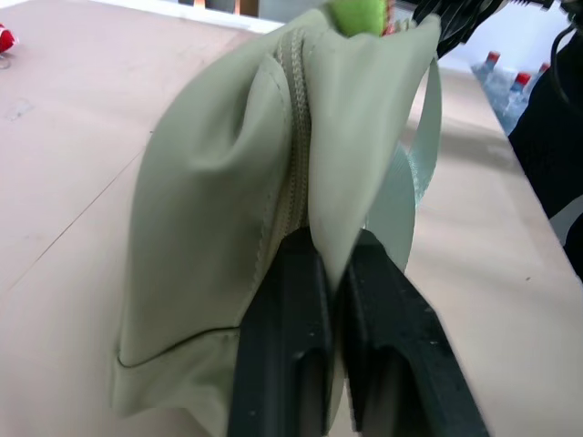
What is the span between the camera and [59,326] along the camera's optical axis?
207 mm

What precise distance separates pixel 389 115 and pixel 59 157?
0.32m

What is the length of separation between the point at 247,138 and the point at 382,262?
1.57 inches

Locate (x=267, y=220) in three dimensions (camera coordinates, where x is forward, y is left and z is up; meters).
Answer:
(0.090, 0.006, 0.000)

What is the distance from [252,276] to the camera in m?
0.10

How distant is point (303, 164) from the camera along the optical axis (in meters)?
0.09

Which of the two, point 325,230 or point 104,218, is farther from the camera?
point 104,218

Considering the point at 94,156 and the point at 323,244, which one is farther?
the point at 94,156

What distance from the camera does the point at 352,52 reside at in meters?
0.09

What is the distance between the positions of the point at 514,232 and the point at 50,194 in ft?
1.32

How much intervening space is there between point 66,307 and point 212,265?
0.18m

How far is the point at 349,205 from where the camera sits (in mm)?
73

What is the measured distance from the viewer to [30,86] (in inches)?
15.38

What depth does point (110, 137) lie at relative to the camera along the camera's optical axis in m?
0.34

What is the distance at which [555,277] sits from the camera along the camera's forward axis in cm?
29.6

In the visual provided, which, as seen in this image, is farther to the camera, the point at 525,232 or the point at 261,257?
the point at 525,232

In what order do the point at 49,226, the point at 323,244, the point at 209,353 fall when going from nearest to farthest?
1. the point at 323,244
2. the point at 209,353
3. the point at 49,226

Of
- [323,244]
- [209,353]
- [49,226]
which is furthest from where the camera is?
[49,226]

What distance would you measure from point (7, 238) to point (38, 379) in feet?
0.38

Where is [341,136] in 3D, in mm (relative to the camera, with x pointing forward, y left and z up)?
(79, -11, 18)

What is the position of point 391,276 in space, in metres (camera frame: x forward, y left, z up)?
(0.066, -0.018, -0.010)

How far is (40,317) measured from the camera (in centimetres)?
20.9

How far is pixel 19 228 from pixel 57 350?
10.9 cm
